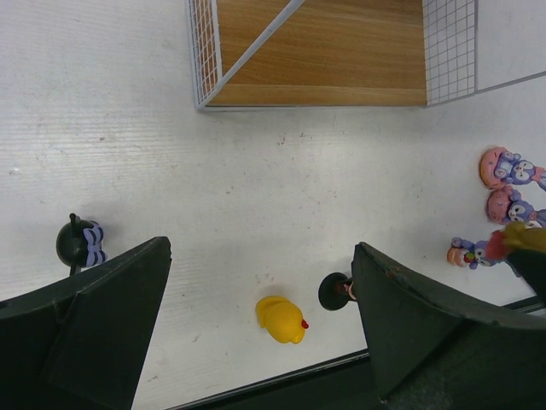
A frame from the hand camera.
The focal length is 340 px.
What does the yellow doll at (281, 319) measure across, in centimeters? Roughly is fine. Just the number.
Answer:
4
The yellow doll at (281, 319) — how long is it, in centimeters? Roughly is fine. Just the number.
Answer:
6
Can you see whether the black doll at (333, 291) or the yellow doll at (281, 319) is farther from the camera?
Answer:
black doll
